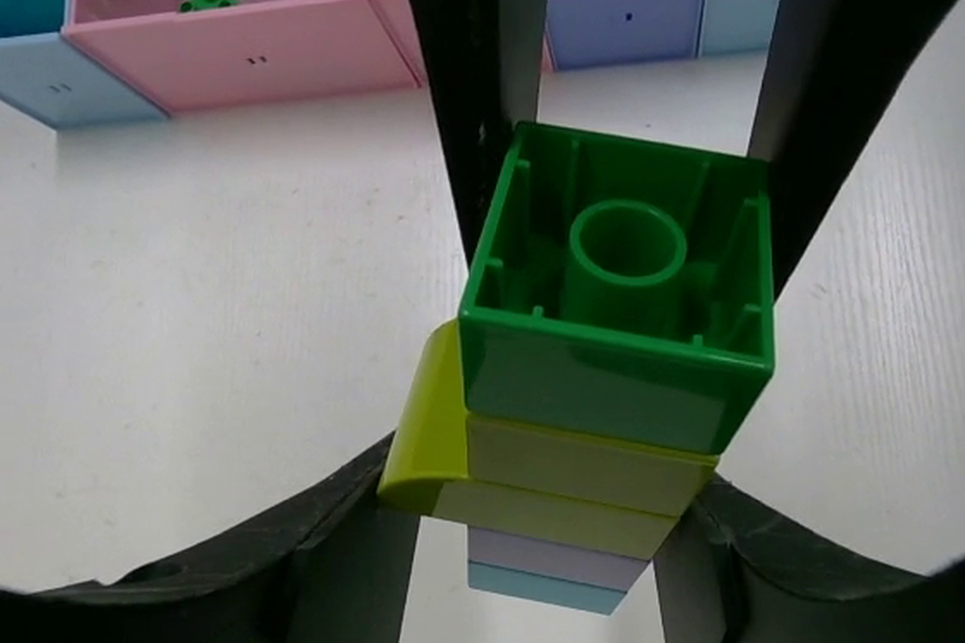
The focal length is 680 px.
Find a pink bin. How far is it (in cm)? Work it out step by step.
Location: (285, 43)
Edges: (62, 31), (386, 31)
Apparent span = 386 − 62 = 324 px
Actual span ≈ 15.0 cm
Depth = focal length × actual span / apparent span = 680 × 15.0 / 324 = 31.5 cm
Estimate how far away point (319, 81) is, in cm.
35.9
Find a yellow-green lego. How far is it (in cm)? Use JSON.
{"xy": [426, 481], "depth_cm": 10.9}
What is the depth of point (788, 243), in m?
0.085
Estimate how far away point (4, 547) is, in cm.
35.8
